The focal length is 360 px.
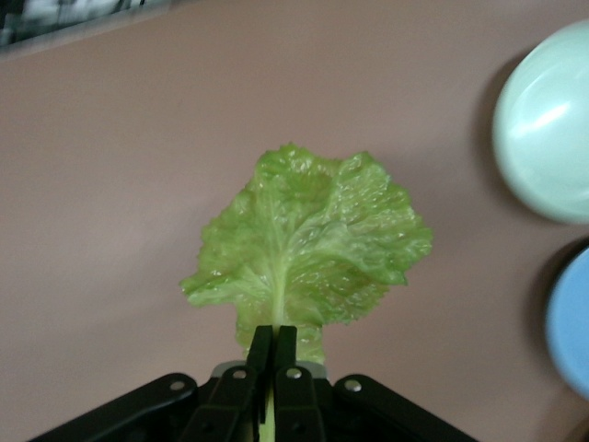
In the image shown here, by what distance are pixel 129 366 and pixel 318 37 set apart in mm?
421

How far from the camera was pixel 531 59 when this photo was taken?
36.4 cm

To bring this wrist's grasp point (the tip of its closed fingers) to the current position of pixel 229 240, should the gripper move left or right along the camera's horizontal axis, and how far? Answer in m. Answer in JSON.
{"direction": "left", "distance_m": 0.025}

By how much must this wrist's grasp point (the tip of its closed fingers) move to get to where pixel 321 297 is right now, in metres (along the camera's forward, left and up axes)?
(0.015, -0.022, 0.026)

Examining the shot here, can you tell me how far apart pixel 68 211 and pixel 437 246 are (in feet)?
1.346

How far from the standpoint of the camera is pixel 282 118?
1.267 ft

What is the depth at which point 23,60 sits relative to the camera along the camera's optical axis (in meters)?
0.378

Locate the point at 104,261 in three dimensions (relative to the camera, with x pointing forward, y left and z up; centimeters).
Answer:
(39.3, 21.4, -4.0)

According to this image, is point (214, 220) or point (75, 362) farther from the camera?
point (75, 362)

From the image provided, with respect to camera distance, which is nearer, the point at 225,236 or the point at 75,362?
the point at 225,236

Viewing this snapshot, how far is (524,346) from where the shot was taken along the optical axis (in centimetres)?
40.7

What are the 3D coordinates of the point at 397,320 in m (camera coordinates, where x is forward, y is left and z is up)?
(0.403, -0.113, -0.109)

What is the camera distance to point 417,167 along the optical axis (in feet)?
1.287

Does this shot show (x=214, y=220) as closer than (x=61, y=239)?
Yes

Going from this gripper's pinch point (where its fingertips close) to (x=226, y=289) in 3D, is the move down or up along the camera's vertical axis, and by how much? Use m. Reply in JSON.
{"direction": "up", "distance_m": 0.030}

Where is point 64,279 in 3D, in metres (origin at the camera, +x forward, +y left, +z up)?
(0.393, 0.259, -0.061)

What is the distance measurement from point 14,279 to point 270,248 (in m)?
0.370

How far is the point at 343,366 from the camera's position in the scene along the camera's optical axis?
1.328ft

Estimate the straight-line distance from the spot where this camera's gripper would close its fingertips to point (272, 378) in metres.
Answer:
0.028

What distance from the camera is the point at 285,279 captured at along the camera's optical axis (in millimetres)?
176

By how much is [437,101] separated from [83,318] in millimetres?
460

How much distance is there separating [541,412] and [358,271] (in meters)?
0.395

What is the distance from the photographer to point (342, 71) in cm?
38.4

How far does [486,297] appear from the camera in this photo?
15.85 inches

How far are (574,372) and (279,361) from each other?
42.0 centimetres
